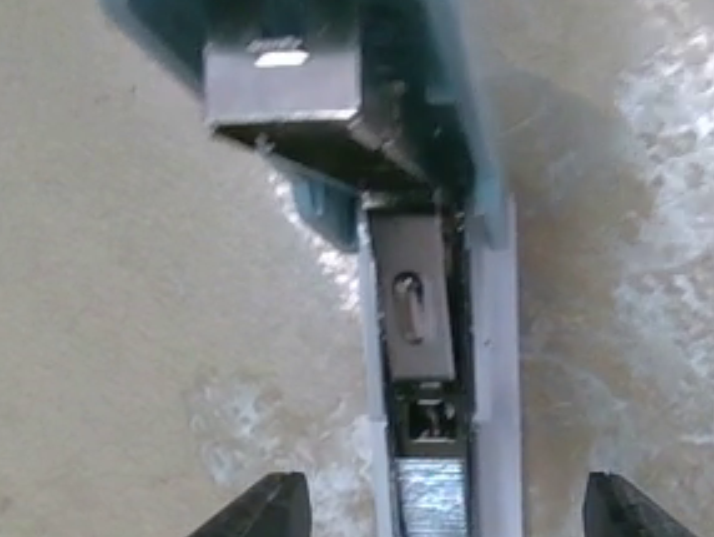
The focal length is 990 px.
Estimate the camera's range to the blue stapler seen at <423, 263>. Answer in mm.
148 mm
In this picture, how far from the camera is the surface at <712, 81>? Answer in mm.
174 mm
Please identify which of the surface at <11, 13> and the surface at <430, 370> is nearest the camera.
the surface at <430, 370>
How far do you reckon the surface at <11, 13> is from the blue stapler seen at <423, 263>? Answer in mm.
100 mm
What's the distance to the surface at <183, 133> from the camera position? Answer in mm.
196 mm
